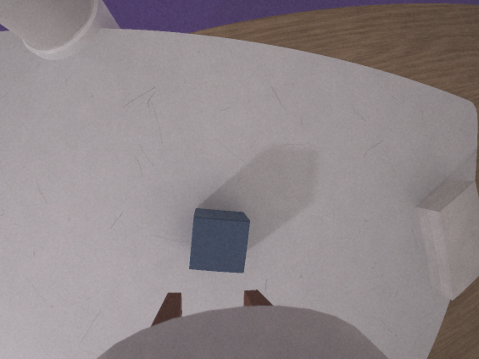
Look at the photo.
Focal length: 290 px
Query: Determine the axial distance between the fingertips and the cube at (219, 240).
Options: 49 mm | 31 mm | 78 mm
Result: 78 mm
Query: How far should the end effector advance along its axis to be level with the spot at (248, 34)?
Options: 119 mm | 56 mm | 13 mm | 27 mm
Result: 119 mm
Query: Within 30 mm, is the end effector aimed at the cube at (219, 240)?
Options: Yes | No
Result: Yes
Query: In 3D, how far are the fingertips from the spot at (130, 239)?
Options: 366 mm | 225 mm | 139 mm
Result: 139 mm
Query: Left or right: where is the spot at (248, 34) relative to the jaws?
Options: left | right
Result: right
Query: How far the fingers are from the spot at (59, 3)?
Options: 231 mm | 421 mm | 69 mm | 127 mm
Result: 231 mm
